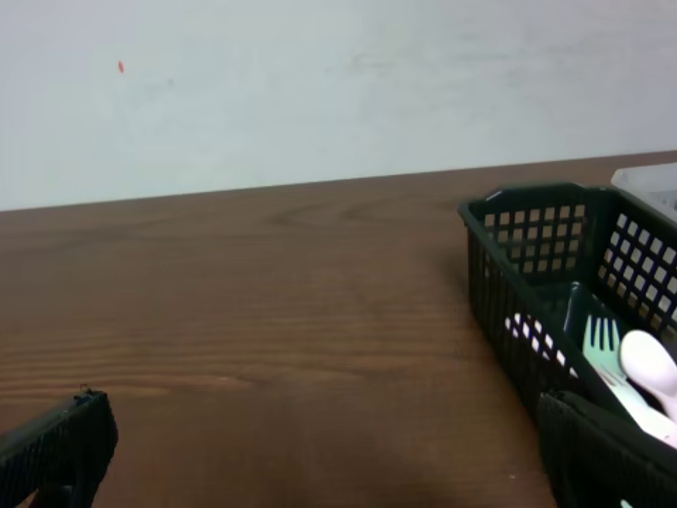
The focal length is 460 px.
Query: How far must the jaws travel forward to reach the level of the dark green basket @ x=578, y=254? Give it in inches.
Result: 10.3 in
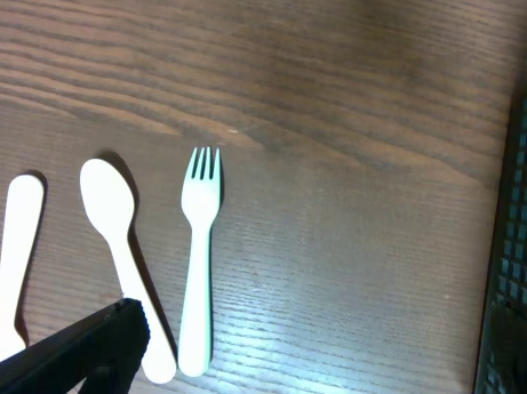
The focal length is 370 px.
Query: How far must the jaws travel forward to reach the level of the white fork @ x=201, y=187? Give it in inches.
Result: 6.2 in
